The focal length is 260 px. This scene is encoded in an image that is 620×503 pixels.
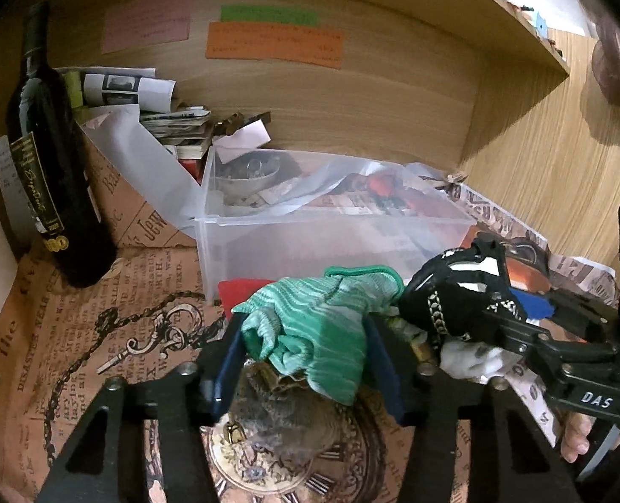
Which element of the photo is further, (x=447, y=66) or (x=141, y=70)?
(x=447, y=66)

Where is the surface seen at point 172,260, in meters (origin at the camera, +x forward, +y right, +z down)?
(0.226, -0.132, 0.008)

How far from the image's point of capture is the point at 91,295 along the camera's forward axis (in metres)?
0.173

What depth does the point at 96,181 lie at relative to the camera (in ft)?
0.603

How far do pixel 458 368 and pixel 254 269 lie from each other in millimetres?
159

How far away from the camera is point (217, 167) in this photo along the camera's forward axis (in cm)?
28.2

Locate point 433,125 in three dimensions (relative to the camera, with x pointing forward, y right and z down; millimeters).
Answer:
(433, 245, -250)

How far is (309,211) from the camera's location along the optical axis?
13.06 inches

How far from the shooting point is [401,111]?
1.327ft

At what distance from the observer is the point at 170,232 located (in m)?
0.214

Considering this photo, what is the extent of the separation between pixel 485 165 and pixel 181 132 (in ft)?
1.762

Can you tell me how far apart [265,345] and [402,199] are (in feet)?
0.984

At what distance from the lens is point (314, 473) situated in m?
0.100

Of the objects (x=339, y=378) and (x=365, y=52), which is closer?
(x=339, y=378)

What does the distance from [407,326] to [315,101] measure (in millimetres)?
362

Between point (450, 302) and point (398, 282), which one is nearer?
point (450, 302)

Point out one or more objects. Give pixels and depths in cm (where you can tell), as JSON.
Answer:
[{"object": "clear bin", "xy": [333, 241]}, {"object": "green cloth", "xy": [316, 314], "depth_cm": 10.6}]

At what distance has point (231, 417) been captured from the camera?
0.402 feet
